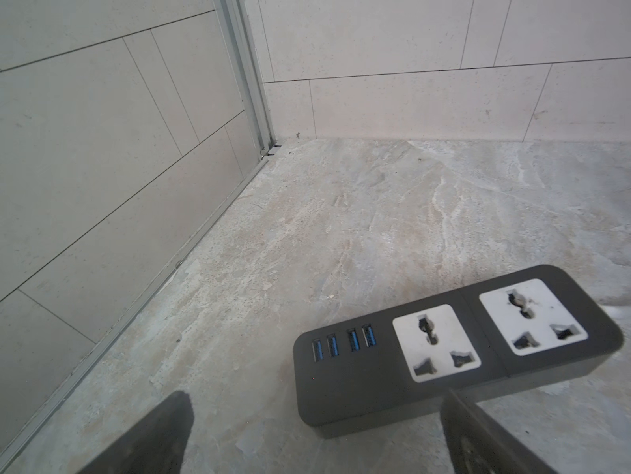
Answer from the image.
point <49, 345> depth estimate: 22.3 cm.
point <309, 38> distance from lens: 38.1 cm.
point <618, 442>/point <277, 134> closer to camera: Point <618, 442>.
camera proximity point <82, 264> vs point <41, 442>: Point <41, 442>.
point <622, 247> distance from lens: 19.5 cm.
